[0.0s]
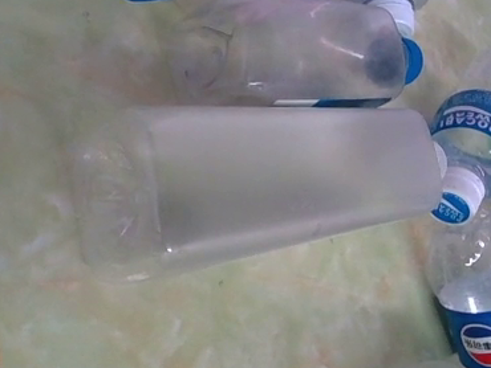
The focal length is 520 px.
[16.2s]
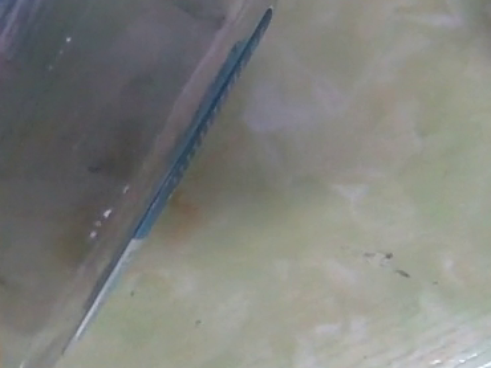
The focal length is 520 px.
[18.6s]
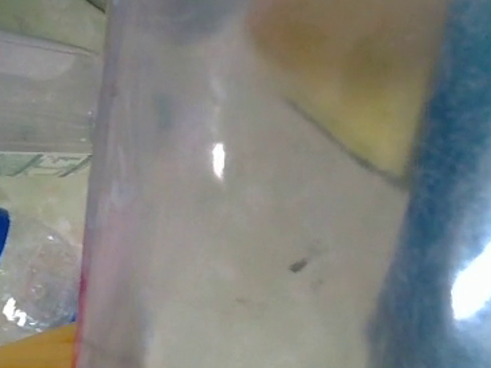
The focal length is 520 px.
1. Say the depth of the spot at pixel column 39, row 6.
Estimated at 31.8 cm.
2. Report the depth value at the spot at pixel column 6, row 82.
The camera is 21.4 cm from the spot at pixel column 6, row 82.
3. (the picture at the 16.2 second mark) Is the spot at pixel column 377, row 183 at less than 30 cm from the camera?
yes
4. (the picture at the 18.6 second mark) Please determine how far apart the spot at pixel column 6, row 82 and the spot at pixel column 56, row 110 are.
The distance is about 2.5 cm.
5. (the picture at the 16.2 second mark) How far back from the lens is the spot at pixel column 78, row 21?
Looks like 10.3 cm.
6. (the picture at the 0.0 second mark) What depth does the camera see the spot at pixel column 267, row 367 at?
The camera is 24.3 cm from the spot at pixel column 267, row 367.
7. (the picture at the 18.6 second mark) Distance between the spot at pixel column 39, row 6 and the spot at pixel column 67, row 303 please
Around 20.0 cm.
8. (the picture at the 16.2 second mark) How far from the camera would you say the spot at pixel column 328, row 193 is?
Estimated at 16.6 cm.
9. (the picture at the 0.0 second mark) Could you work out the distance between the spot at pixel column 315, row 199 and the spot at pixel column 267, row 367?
It's about 8.9 cm.
